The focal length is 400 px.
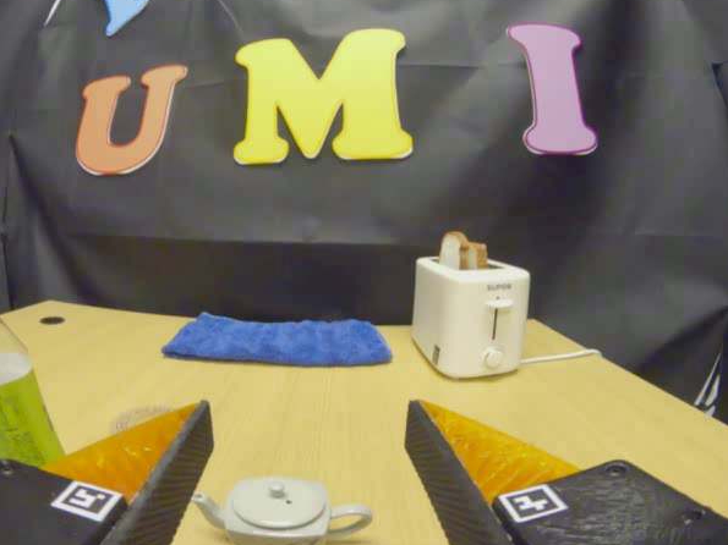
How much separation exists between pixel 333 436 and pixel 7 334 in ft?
1.010

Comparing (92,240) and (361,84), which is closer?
(361,84)

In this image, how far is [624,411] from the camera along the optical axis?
13.90 inches

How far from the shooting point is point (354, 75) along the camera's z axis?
2.238ft

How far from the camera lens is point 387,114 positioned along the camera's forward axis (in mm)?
684

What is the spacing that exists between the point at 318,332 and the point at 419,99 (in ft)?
1.711

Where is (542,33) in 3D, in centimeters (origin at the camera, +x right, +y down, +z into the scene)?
(37.2, -51.1, 56.9)

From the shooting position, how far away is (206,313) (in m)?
0.712

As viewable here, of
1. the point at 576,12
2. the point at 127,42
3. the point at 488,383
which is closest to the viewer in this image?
the point at 488,383

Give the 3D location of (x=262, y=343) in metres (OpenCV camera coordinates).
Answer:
(-0.155, 0.129, 0.584)

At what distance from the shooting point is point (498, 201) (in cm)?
67.7

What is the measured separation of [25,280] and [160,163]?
0.592 metres

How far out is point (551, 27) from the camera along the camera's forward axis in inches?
22.21

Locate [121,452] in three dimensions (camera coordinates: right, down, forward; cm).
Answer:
(-7.3, 6.7, 9.3)

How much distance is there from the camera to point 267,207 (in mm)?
725

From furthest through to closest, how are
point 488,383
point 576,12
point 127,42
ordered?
1. point 127,42
2. point 576,12
3. point 488,383

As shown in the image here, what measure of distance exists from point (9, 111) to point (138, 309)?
833 mm

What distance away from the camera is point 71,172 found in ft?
2.443

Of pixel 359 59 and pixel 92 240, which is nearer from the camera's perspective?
pixel 359 59

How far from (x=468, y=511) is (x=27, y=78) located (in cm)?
143.3

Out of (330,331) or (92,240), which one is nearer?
(330,331)

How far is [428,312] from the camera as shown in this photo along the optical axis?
1.942 feet

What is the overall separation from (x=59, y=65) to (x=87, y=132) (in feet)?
1.118
